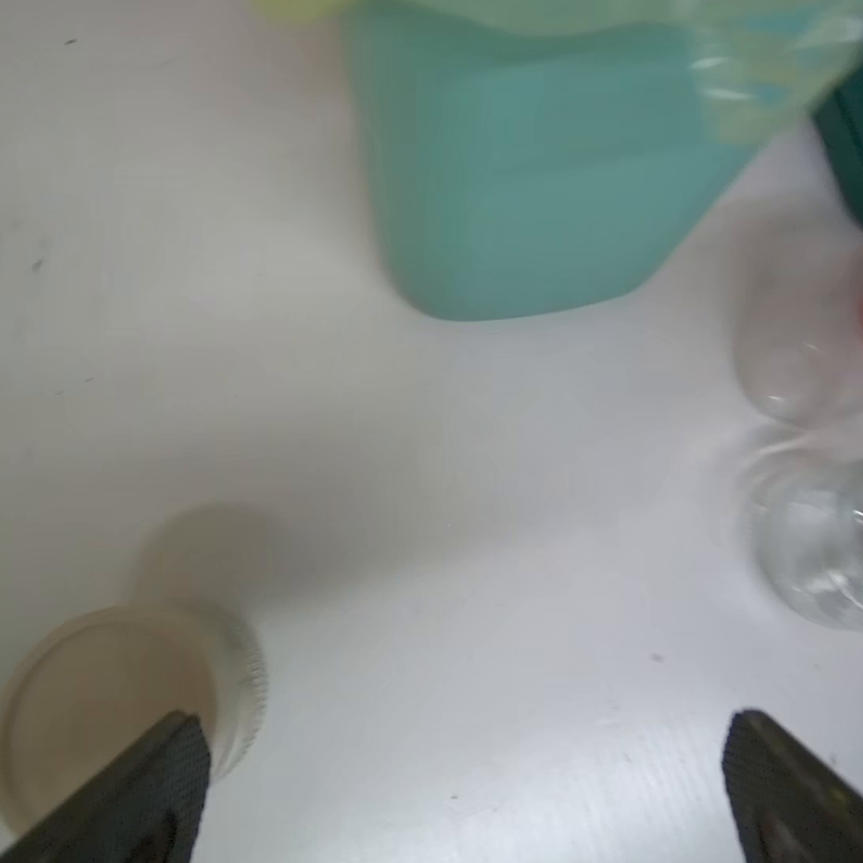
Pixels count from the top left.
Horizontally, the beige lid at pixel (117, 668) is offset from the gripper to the left.
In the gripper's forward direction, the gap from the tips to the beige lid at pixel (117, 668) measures 7.9 cm.
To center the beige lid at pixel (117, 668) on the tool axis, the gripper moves 13.1 cm to the left and 7.4 cm down.
